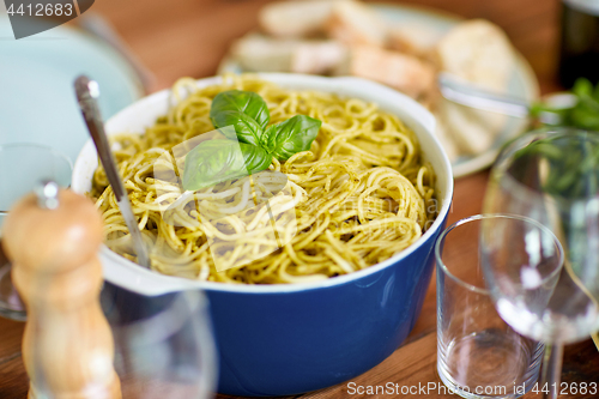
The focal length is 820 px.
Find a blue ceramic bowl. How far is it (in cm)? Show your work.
Pixel: (302, 312)
Opposite edges: (104, 276), (431, 272)
Apparent size = √((431 − 104)² + (276 − 272)²) = 327 px
Actual size ≈ 20.1 cm
Depth = focal length × actual size / apparent size = 820 × 20.1 / 327 = 50.4 cm
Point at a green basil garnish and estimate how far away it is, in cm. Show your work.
Pixel: (244, 140)
Opposite edges: (185, 165), (315, 119)
Apparent size = √((315 − 185)² + (165 − 119)²) = 138 px
Actual size ≈ 9.4 cm
Depth = focal length × actual size / apparent size = 820 × 9.4 / 138 = 55.9 cm
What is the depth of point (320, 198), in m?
0.56
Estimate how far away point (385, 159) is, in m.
0.61
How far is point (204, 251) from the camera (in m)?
0.52
